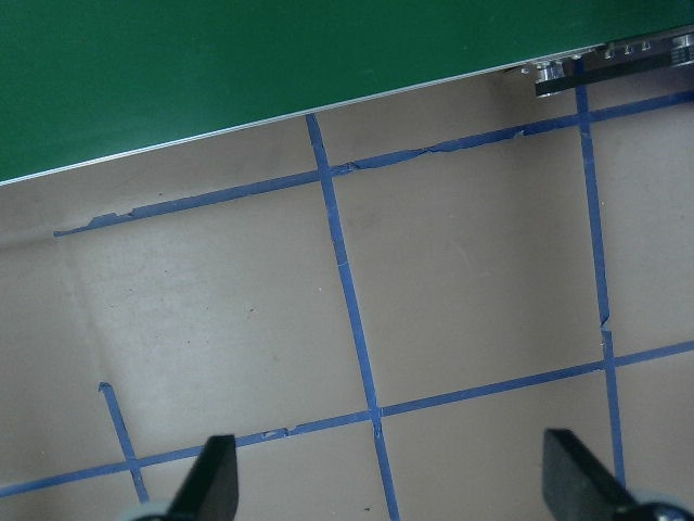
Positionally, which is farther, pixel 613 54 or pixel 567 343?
pixel 567 343

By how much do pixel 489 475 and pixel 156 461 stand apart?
1.105 feet

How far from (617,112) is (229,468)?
459mm

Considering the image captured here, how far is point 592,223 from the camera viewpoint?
0.471 meters

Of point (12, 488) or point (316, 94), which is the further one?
point (12, 488)

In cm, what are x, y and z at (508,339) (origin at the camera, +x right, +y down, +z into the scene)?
(15.4, 7.6, 49.0)

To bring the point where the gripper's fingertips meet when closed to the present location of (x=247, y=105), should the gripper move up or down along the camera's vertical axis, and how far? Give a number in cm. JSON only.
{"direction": "up", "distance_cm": 17.0}

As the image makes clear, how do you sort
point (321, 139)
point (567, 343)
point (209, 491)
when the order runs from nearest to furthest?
point (209, 491), point (321, 139), point (567, 343)

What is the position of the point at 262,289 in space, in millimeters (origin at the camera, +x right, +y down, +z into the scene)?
(-80, 27, 470)

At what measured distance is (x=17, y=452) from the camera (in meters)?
0.492

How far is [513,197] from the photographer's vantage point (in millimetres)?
463

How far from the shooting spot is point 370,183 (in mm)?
455

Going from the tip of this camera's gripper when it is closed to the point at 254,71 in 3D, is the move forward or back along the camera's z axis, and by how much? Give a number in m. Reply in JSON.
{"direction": "forward", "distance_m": 0.203}

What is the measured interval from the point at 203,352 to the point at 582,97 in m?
0.419

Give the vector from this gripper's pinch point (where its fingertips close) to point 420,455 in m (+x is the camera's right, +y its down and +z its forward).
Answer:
(0.060, 0.139, 0.351)

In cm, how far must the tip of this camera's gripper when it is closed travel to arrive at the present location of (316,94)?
27.5

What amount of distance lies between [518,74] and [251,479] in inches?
18.16

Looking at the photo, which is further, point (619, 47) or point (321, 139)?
point (321, 139)

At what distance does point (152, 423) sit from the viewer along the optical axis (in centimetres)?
49.2

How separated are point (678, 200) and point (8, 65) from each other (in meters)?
0.570

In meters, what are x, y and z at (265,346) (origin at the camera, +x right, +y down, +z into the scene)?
(-0.080, 0.082, 0.481)

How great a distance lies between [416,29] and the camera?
1.189 ft

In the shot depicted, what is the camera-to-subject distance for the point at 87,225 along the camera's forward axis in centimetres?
45.2

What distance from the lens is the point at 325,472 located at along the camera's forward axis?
0.510m

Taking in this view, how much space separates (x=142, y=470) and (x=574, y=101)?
1.768 ft

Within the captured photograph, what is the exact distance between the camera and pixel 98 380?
1.577 feet

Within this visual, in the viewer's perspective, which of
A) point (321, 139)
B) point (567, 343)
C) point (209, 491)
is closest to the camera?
point (209, 491)
